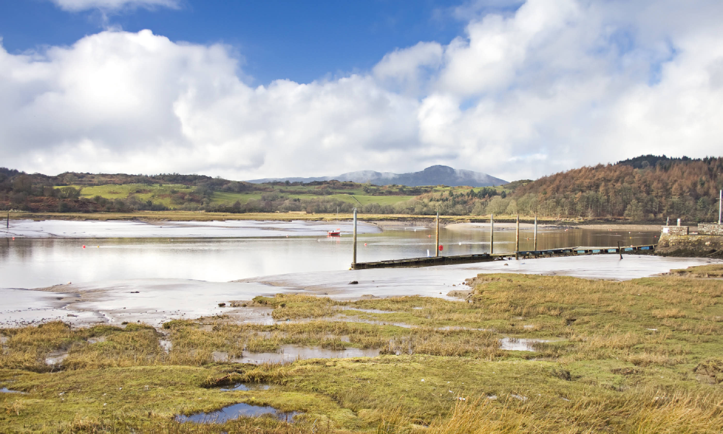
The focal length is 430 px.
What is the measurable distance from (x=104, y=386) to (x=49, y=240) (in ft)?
196

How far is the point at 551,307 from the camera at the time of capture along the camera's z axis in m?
15.8

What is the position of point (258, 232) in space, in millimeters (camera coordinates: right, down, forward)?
(-18360, 2682, 76438)

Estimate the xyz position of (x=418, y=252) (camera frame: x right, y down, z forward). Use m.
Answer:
(6.54, 4.01, 49.00)

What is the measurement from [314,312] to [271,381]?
8.22 metres

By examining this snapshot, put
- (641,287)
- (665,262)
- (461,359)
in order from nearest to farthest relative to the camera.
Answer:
(461,359) → (641,287) → (665,262)

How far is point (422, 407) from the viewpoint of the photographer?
6.11 metres

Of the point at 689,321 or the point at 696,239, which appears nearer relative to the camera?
the point at 689,321

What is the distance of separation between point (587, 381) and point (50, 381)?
30.0 ft

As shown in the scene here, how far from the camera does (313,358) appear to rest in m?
9.07

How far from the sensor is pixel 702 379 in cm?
787

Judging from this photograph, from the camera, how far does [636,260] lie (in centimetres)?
3834

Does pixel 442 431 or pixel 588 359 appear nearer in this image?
pixel 442 431

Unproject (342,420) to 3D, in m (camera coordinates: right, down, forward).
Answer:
(-0.24, 2.64, 5.60)

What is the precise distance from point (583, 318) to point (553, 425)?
32.6 feet

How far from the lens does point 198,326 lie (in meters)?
13.4

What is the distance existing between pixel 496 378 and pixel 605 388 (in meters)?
1.77

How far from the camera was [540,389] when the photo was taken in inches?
276

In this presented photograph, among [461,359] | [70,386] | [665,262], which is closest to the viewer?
[70,386]

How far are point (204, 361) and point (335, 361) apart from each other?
2805 millimetres

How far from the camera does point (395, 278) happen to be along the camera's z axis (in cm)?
2745

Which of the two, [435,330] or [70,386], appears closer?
[70,386]

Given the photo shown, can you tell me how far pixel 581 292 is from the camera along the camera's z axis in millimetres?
19062
